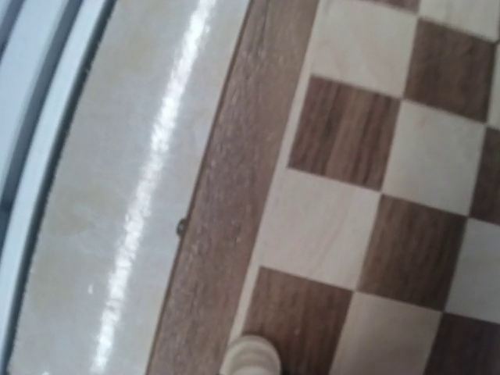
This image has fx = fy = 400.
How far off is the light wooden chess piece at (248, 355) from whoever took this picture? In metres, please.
0.104
